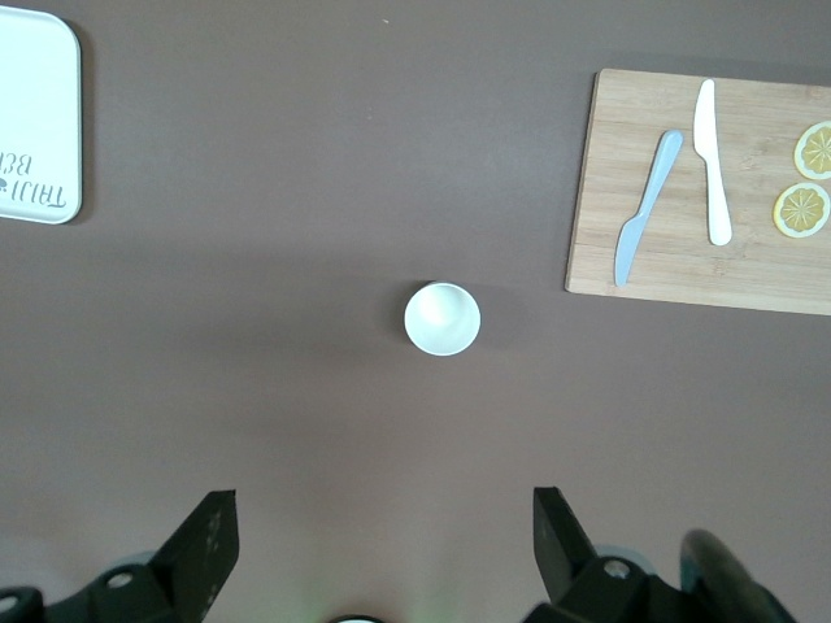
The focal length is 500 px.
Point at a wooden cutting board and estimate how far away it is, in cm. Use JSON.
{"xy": [766, 269], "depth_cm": 56.0}
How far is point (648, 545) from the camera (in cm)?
64.9
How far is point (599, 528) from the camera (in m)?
0.645
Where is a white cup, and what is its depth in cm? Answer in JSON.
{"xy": [443, 318], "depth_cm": 56.9}
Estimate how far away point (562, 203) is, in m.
0.562
